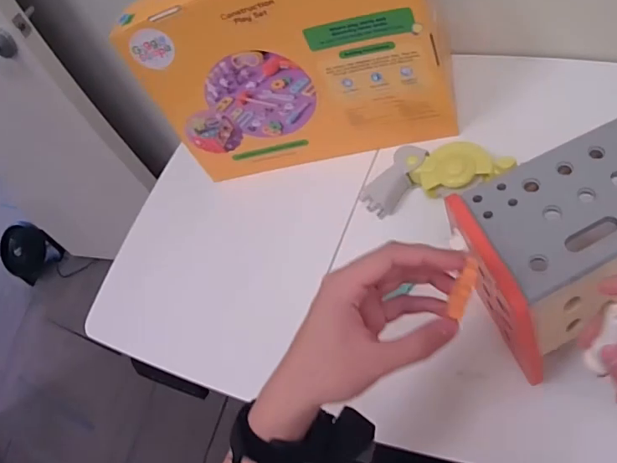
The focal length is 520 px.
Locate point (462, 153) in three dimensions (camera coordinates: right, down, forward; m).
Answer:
(0.189, -0.098, 0.614)

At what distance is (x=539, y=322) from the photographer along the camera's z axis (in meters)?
0.394

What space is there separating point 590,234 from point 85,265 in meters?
2.136

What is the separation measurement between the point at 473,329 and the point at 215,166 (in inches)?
18.76

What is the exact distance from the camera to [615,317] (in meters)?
0.271

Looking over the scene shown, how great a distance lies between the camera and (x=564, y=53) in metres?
0.667

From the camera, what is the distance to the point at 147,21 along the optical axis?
1.929 feet

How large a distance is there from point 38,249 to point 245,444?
208.5 centimetres

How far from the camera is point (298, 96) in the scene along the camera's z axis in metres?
0.668

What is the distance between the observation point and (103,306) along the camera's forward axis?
782 millimetres

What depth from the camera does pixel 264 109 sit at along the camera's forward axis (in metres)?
0.696

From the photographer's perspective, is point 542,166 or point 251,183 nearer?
point 542,166

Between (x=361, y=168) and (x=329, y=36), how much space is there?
214 mm

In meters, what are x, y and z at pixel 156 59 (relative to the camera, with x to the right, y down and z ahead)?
(-0.208, -0.220, 0.633)

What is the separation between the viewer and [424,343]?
12.38 inches

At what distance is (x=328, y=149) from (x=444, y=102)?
0.618 ft

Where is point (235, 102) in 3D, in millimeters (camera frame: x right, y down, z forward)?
(-105, -175, 691)

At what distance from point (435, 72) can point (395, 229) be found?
0.681 ft

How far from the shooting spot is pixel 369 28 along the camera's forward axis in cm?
56.2
